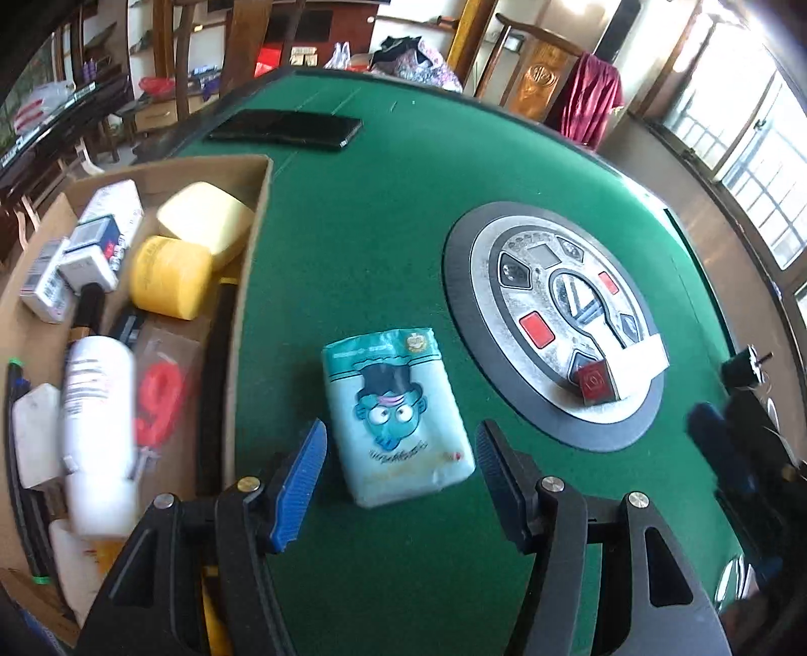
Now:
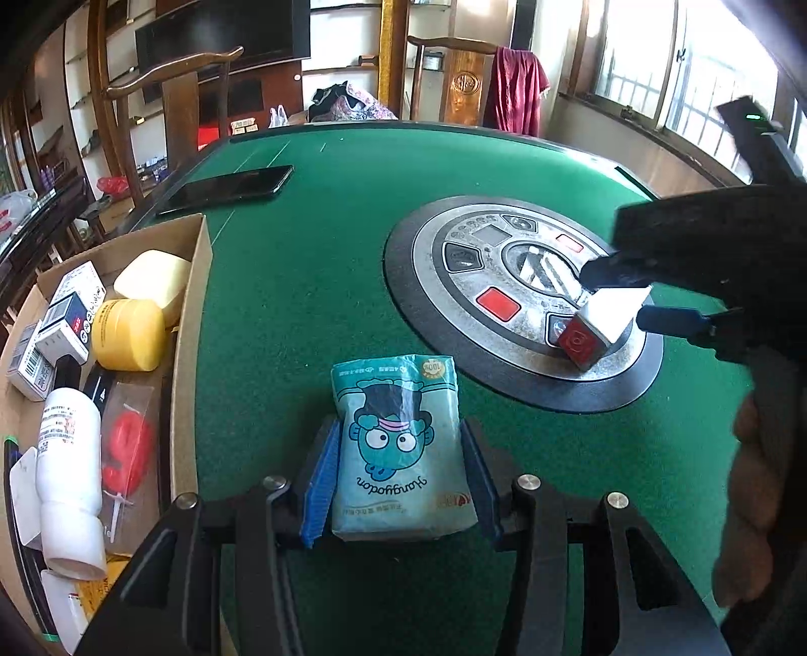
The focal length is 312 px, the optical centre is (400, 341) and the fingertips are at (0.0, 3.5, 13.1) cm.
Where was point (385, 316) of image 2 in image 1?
[437, 314]
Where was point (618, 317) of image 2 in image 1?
[634, 378]
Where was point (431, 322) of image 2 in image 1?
[476, 332]
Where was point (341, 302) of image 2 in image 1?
[397, 288]
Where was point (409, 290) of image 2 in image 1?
[462, 294]
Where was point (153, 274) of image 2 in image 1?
[205, 213]
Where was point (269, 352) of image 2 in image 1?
[320, 324]
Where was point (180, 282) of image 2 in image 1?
[236, 228]
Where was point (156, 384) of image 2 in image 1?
[200, 338]
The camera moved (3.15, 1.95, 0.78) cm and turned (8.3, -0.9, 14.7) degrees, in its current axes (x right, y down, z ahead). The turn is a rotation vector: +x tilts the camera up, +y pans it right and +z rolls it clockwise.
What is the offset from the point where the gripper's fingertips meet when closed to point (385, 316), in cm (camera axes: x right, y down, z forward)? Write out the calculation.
In image 1: (437, 314)
Lens distortion: small
Corrected for the turn = (437, 314) rotated by (-8.3, 0.9, -14.7) degrees = (439, 350)
Disparity in x = 439 - 385 = 54 px
Pixels from centre = 439 - 400 = 39 px
Depth = (focal length × move right - pixels from centre × move ahead) / disparity = (312 × 3.15 - 39 × 0.78) / 54 = (982.8 - 30.42) / 54 = 952.38 / 54 = 17.6 cm
Right of the camera = (x - centre x) × depth / focal length = (385 - 400) × 17.6 / 312 = -0.8 cm
Down from the camera = (y - centre y) × depth / focal length = (316 - 341) × 17.6 / 312 = -1.4 cm
From the fingertips = (right, down, depth) - fingertips = (-0.8, -1.4, 17.6) - (0.0, 3.5, 13.1) = (-0.8, -4.9, 4.5) cm
Would closing now pinch that exact spot? no
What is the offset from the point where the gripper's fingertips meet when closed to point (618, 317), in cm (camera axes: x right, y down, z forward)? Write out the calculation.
In image 1: (634, 378)
Lens distortion: large, but it has little effect on this depth
Corrected for the turn = (634, 378) rotated by (-8.3, 0.9, -14.7) degrees = (653, 361)
Disparity in y = 361 - 317 = 44 px
Pixels from centre = 361 - 341 = 20 px
Depth = (focal length × move down - pixels from centre × move ahead) / disparity = (312 × 1.95 - 20 × 0.78) / 44 = (608.4 - 15.6) / 44 = 592.8 / 44 = 13.5 cm
Right of the camera ≈ 11.5 cm
Down from the camera ≈ -1.3 cm
From the fingertips = (right, down, depth) - fingertips = (11.5, -1.3, 13.5) - (0.0, 3.5, 13.1) = (11.5, -4.8, 0.4) cm
Would closing now pinch that exact spot? no
